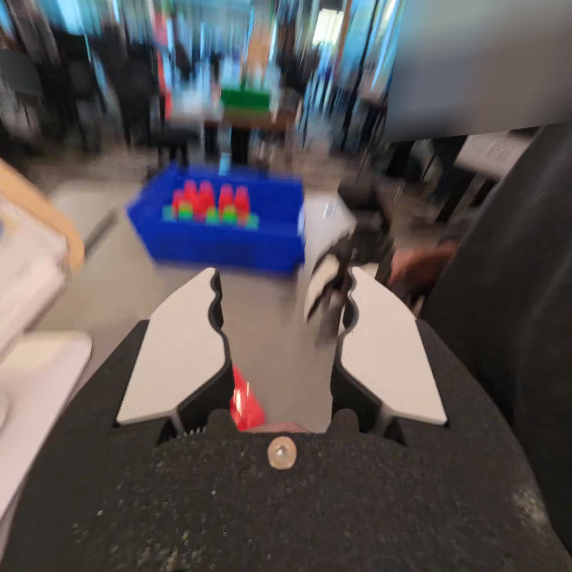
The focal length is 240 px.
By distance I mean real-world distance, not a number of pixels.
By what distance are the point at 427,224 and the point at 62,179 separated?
3.416 meters

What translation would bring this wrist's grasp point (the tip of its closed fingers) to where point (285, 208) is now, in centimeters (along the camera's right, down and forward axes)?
(0.1, -17.3, 42.0)

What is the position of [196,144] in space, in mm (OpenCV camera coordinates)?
(-747, -1175, 1995)

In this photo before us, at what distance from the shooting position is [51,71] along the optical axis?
90.38 inches

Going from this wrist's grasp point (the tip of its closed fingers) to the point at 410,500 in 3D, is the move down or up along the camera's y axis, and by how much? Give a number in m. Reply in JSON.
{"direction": "down", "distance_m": 0.048}

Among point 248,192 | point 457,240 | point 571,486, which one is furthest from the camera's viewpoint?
point 248,192

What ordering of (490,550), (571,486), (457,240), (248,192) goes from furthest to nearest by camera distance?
(248,192), (457,240), (571,486), (490,550)

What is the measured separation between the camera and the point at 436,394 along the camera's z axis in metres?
0.064

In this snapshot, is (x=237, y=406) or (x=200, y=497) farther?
(x=237, y=406)

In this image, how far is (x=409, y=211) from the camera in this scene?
2.452 m

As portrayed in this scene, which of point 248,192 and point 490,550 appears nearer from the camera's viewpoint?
point 490,550

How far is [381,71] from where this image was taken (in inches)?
126.19

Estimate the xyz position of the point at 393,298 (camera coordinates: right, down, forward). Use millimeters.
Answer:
(44, 5, 100)

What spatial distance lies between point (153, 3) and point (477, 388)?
5.064 meters

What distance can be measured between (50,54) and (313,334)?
366.7 cm

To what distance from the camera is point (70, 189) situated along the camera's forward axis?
62.0 cm

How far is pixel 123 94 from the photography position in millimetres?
1570

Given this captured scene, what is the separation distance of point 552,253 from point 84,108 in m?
4.181

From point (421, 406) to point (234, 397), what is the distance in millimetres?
235

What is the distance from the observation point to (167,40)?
3.240m

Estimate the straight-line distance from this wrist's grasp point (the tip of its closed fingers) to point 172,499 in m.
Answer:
0.113

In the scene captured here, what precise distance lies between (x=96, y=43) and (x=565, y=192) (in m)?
2.395

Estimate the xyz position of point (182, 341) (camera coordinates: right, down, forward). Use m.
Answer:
(-0.034, 0.018, 0.080)

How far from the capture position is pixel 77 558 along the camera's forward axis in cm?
3.7

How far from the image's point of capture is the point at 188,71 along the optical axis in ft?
11.250

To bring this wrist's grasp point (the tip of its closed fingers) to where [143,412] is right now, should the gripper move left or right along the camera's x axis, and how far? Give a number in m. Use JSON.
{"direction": "left", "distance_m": 0.035}

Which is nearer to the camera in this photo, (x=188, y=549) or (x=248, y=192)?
(x=188, y=549)
